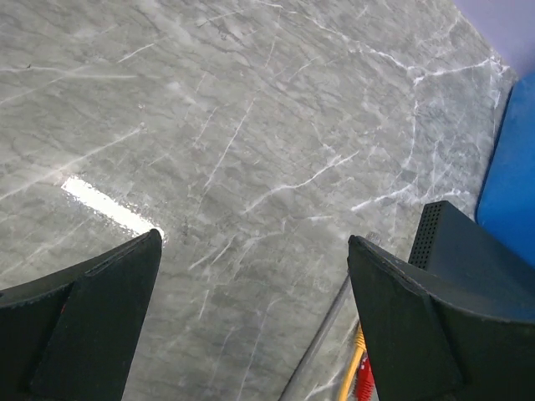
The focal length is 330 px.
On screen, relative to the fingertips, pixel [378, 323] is lower.
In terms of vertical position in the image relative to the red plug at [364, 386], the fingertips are further up.
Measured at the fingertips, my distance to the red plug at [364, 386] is 18.8 cm.
